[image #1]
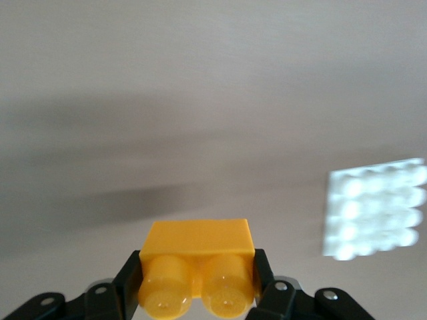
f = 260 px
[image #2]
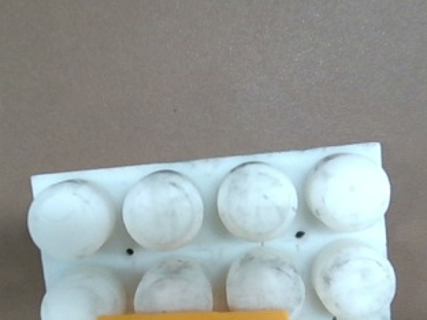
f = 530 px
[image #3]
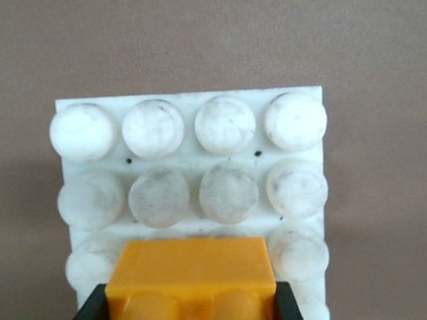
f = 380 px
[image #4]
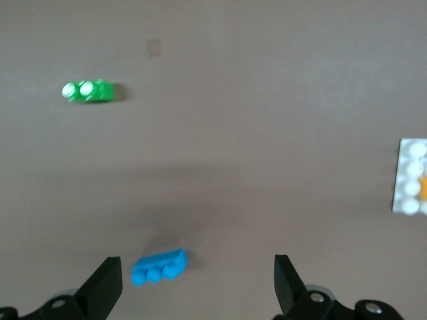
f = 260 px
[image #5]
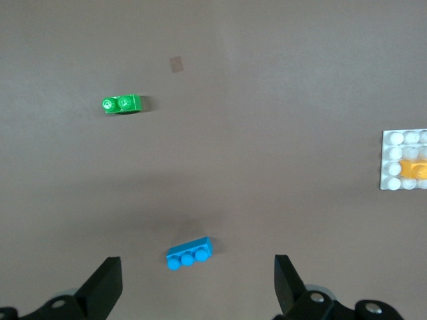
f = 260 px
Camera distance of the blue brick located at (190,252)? 0.553m.
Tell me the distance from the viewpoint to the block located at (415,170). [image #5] Roughly 0.522m.
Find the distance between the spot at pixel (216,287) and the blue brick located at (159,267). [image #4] It comes to 0.130m.
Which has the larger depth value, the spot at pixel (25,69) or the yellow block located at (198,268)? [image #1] The spot at pixel (25,69) lies farther out.
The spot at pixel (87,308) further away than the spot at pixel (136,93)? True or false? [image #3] false
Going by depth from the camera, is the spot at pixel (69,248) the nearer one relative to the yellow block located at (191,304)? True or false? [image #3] false
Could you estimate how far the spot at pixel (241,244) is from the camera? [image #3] The depth is 0.168m.
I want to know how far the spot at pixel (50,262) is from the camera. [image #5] Maybe 0.620m.
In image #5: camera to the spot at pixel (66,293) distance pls It's 0.632m away.
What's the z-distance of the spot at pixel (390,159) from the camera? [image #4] It's 0.438m away.
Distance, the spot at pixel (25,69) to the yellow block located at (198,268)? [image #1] Somewhere around 0.225m.
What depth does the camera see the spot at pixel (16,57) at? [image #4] 0.480m.
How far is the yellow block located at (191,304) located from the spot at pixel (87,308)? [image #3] 0.037m or so.
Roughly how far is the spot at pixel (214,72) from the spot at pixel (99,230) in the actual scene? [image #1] Around 0.213m.
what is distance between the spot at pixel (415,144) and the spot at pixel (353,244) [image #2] ~0.046m
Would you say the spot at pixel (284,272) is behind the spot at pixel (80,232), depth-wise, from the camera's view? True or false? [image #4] false
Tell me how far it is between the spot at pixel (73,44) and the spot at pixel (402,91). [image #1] Around 0.357m.
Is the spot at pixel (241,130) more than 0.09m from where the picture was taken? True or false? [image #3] true
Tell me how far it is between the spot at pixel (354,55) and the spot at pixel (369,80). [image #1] About 0.037m apart.
